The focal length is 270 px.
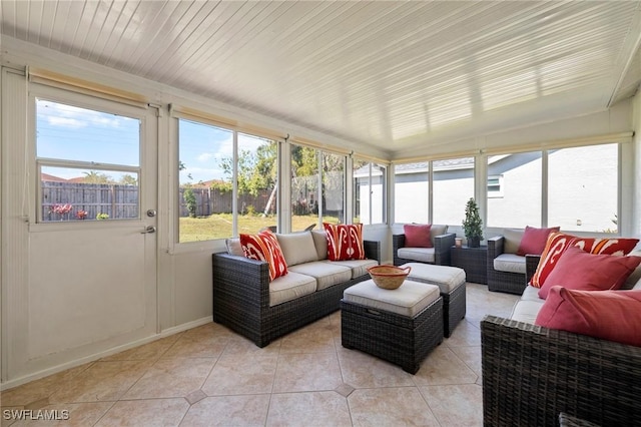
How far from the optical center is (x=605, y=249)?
2.02 metres

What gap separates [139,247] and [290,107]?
2.14 metres

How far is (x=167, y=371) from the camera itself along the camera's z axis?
77.4 inches

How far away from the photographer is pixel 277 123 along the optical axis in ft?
11.7

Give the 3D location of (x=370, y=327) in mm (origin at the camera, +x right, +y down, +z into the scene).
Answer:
(381, 874, 2098)

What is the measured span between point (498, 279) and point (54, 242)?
4719mm

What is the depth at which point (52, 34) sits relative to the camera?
5.90 ft

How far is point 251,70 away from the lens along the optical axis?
2.34m

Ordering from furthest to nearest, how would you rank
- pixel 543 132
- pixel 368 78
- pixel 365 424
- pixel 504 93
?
pixel 543 132
pixel 504 93
pixel 368 78
pixel 365 424

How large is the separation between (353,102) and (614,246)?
259cm

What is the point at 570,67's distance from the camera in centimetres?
249

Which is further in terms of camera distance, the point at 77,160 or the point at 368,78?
the point at 368,78

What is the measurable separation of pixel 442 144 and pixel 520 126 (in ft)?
3.86

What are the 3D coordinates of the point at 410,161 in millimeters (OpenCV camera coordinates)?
(1786, -1028, 5438)

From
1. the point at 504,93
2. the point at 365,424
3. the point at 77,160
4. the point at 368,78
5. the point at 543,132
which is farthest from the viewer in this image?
the point at 543,132

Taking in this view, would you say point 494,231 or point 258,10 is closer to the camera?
point 258,10

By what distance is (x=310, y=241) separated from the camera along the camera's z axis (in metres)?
3.49

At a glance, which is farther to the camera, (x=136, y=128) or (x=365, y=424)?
(x=136, y=128)

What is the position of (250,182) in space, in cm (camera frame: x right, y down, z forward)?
(-85, -37, 332)

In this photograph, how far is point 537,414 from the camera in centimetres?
101

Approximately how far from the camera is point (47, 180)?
6.45ft

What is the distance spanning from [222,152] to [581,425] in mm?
3193

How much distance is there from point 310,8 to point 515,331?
1934 mm
